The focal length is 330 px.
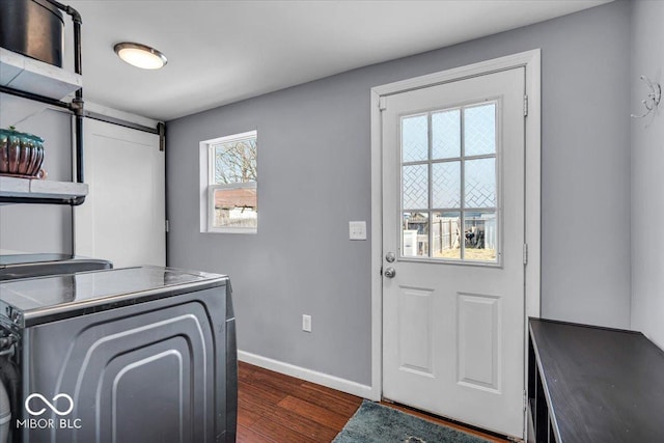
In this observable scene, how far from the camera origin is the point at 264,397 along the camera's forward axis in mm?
2271

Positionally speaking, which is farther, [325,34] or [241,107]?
[241,107]

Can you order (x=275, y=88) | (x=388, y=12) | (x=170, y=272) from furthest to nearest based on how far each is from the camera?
1. (x=275, y=88)
2. (x=388, y=12)
3. (x=170, y=272)

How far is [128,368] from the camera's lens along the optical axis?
31.3 inches

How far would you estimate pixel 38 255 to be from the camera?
173 cm

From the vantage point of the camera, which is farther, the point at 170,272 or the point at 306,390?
the point at 306,390

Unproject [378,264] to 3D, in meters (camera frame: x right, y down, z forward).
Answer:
(0.30, 0.28, 2.20)

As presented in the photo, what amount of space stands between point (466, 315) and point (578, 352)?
0.66 meters

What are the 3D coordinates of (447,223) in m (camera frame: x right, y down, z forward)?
(0.69, 0.01, 1.99)

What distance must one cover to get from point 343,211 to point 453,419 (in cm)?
144

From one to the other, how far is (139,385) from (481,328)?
1725 mm

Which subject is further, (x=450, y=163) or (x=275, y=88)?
(x=275, y=88)

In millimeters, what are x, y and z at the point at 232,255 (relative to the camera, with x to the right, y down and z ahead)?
(-874, 302, 2949)

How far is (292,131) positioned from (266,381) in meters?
1.90

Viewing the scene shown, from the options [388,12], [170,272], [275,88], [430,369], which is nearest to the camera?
[170,272]

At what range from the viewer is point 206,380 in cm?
97

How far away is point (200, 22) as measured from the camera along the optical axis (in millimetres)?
1751

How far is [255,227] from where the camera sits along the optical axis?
2.90 meters

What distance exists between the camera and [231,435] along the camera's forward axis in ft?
3.47

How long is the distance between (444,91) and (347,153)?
0.72 m

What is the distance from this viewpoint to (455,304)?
77.7 inches

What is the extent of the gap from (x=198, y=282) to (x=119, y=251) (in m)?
2.65

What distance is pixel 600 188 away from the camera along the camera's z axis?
1.62 m
